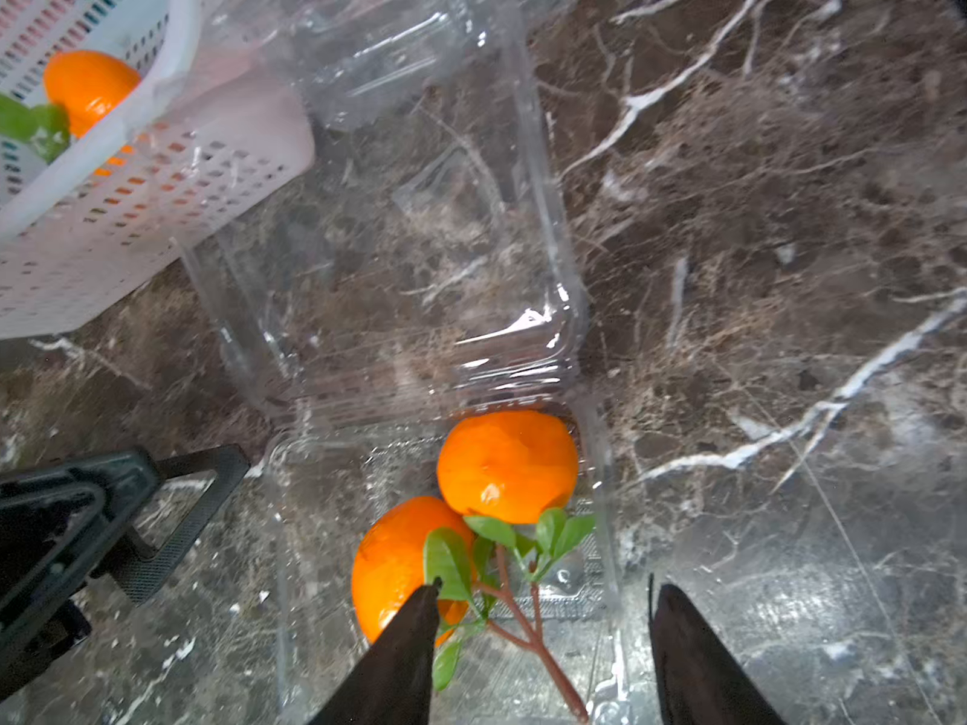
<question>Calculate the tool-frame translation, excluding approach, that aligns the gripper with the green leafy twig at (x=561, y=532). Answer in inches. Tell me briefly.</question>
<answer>The gripper should go 0.3 inches right and 1.7 inches down.</answer>
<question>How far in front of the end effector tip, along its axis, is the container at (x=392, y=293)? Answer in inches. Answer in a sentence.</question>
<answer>In the pointing direction, the distance still to close between the jaws and the container at (x=392, y=293) is 7.2 inches.</answer>
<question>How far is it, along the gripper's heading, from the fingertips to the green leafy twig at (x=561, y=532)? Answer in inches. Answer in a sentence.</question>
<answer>Along the gripper's pointing direction, the green leafy twig at (x=561, y=532) lies ahead of the fingertips by 2.4 inches.</answer>
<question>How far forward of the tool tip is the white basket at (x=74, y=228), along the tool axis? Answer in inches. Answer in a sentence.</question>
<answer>The fingertips would draw even with the white basket after a forward move of 6.5 inches.</answer>
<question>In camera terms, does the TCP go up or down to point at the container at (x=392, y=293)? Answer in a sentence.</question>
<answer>For the jaws to point directly at the container at (x=392, y=293), the camera frame direction is up.</answer>
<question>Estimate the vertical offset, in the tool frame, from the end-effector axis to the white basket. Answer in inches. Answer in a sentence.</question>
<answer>In the wrist camera image, the vertical offset of the white basket from the gripper's pointing line is 2.2 inches up.</answer>
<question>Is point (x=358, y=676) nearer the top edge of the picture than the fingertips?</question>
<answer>No.</answer>
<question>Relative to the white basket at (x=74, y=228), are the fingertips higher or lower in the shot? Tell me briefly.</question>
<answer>The fingertips are lower in the shot.</answer>
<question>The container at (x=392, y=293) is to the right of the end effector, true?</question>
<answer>no</answer>
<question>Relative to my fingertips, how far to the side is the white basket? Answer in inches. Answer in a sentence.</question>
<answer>To be in line with the white basket, the fingertips should slide 10.1 inches left.</answer>
